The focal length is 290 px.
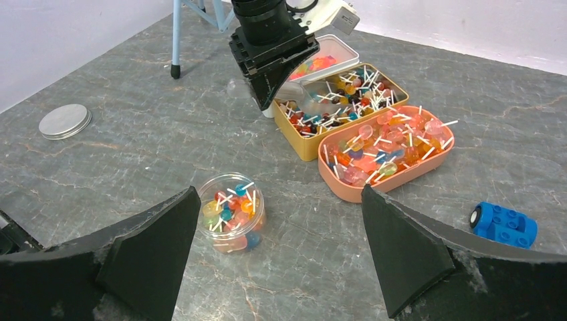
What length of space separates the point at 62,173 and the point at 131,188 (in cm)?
13.0

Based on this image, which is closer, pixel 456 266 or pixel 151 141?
pixel 456 266

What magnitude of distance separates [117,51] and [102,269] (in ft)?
2.521

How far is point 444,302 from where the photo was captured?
7.4 centimetres

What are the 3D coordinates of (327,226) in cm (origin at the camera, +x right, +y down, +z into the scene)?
(5.9, 8.3, 37.0)

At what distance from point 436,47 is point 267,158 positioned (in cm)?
46.3

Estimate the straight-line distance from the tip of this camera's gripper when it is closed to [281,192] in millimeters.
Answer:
260

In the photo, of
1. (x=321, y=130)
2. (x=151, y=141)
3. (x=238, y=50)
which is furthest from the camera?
(x=151, y=141)

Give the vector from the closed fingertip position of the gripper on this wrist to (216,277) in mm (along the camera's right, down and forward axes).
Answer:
(-75, 119, 189)

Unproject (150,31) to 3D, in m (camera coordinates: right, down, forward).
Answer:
(-0.340, -0.335, 0.742)

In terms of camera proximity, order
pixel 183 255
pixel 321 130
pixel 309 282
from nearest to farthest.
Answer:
pixel 183 255 < pixel 309 282 < pixel 321 130

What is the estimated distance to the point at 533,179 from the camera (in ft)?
1.298

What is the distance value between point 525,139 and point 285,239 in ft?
1.313

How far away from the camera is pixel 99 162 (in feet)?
1.523

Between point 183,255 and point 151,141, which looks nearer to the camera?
point 183,255

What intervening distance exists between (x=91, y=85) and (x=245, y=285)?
0.545m

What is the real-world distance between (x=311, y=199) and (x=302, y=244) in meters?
0.066

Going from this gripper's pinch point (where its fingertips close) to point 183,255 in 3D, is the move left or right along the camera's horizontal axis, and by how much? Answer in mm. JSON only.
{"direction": "left", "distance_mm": 41}

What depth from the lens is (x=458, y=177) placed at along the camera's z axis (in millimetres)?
405

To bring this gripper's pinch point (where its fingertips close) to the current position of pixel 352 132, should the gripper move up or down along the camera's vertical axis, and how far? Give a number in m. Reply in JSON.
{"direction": "up", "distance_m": 0.060}

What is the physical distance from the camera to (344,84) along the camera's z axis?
1.597ft

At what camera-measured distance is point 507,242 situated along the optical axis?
305 millimetres

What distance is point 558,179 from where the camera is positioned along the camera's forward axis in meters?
0.394

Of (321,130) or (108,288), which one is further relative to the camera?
(321,130)

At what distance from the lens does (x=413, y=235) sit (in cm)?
9.0

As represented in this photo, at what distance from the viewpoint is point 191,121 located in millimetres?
514

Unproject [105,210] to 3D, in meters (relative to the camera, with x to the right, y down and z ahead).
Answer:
(-0.249, 0.070, 0.406)
